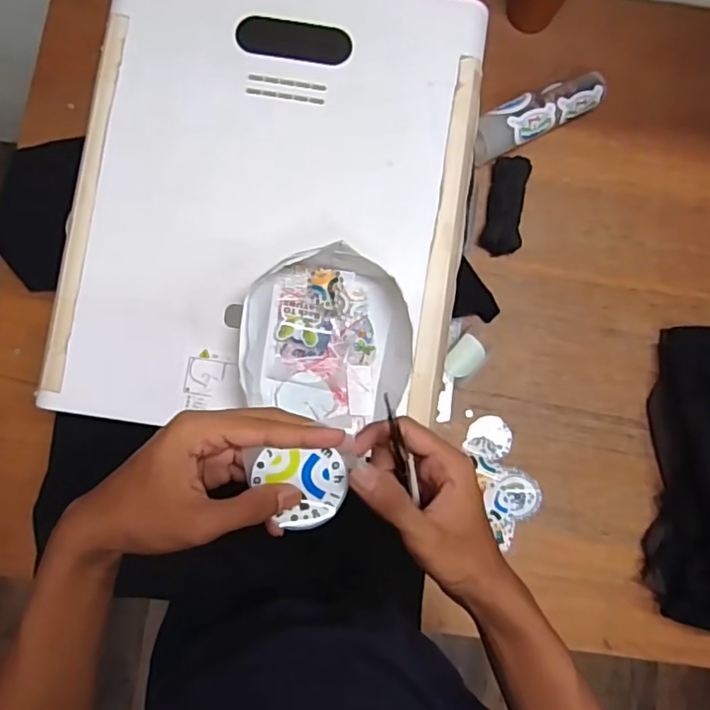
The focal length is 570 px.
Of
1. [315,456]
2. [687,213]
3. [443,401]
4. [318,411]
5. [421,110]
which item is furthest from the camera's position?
[687,213]

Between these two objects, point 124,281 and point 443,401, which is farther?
point 443,401

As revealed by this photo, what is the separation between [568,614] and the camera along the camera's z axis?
28.49 inches

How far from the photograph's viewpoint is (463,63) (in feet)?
2.07

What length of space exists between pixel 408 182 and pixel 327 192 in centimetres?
8.4

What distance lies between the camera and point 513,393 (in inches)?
29.58

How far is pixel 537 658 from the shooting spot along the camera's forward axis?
14.57 inches

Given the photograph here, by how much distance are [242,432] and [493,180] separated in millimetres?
601

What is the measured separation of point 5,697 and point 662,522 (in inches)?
28.85

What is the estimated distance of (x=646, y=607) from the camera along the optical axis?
28.74 inches

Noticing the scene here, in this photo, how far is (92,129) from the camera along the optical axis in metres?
0.58

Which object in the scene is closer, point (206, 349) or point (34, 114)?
point (206, 349)

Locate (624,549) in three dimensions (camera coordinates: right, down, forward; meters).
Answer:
(0.340, 0.251, 0.742)

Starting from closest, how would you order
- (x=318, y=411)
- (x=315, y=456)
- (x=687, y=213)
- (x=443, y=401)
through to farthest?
1. (x=315, y=456)
2. (x=318, y=411)
3. (x=443, y=401)
4. (x=687, y=213)

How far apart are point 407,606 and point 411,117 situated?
55.8cm

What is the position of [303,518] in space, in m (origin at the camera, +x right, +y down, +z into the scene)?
(-0.034, 0.104, 0.350)

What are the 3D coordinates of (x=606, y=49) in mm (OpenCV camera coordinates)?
(343, -422, 844)

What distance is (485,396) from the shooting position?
2.471 ft

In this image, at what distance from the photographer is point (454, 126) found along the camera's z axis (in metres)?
0.62

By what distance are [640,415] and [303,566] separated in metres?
0.48

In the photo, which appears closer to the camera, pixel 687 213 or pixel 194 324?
pixel 194 324

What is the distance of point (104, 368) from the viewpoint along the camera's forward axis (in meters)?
0.56

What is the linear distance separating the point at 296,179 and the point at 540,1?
0.44 m
